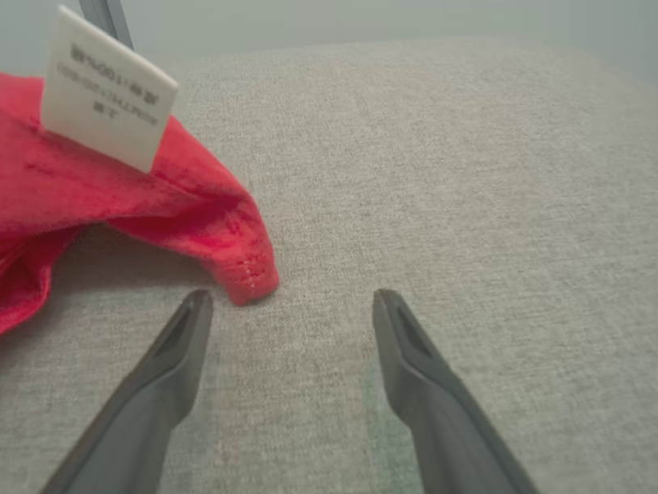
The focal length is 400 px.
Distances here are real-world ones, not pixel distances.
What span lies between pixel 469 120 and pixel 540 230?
85mm

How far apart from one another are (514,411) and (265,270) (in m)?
0.078

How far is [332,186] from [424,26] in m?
0.536

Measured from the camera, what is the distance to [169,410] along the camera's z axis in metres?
0.072

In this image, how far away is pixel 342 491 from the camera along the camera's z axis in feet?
0.297

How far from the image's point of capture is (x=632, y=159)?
0.205 m

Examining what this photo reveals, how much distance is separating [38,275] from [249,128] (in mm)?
126

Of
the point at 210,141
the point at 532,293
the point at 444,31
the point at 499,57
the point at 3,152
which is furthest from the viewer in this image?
the point at 444,31

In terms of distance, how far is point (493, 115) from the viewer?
0.227 metres

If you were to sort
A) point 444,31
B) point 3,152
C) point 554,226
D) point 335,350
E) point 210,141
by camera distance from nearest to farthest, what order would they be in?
point 3,152 → point 335,350 → point 554,226 → point 210,141 → point 444,31

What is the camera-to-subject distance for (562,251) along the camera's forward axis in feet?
0.497

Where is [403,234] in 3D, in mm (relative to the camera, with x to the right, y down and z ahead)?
(27, -5, 151)

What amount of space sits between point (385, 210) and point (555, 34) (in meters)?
0.641

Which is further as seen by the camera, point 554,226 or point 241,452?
point 554,226

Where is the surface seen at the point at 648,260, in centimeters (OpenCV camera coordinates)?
(11.5, 0.5, 15.3)

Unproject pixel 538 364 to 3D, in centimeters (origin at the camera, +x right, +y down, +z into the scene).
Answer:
(6.0, 3.4, 11.9)

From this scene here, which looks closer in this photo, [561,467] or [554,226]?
[561,467]

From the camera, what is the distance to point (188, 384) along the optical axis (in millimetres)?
80

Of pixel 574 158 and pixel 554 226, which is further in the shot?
pixel 574 158

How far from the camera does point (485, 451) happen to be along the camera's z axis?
0.064 meters

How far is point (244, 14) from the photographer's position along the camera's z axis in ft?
1.806

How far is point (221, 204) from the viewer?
107mm

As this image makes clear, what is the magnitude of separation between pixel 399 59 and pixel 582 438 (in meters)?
0.267
